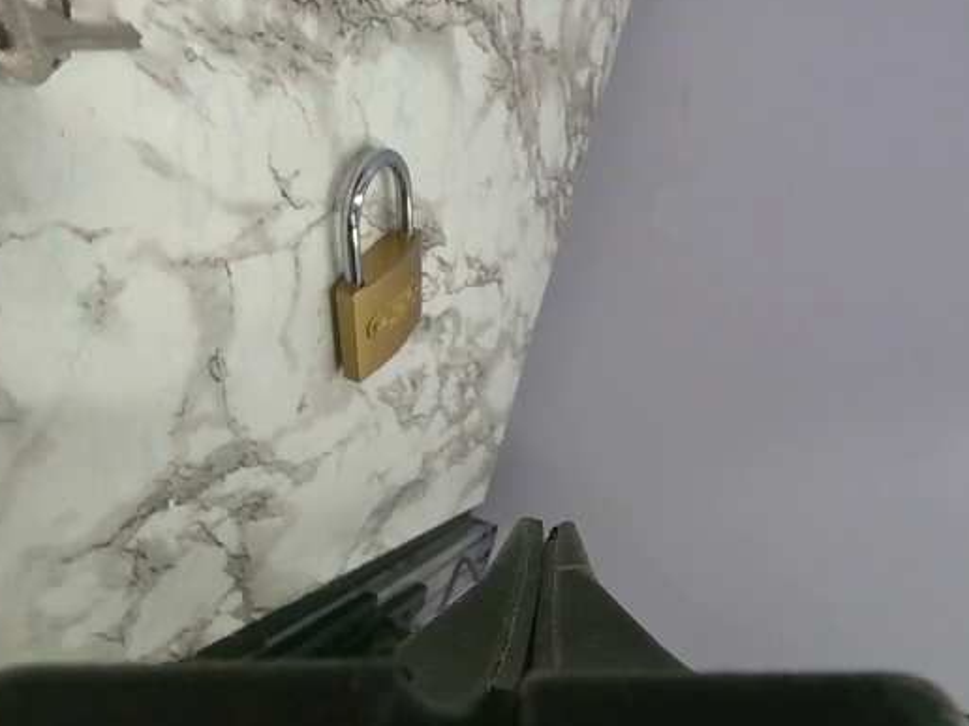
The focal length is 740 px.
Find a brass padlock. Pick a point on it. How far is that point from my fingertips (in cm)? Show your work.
Where the fingertips would meet: pixel (546, 539), depth ~ 14.9 cm
Brass padlock: pixel (378, 295), depth ~ 33.5 cm
Ahead = object depth - fingertip depth = 33.5 - 14.9 = 18.6 cm
Right of the fingertips ~ -8.5 cm
Down from the fingertips ~ -8.7 cm
Total distance = sqrt(ahead**2 + right**2 + down**2) = sqrt(18.6**2 + (-8.5)**2 + (-8.7)**2) = 22.2 cm
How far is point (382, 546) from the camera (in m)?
0.495
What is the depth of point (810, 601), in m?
0.751
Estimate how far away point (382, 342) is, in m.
0.355
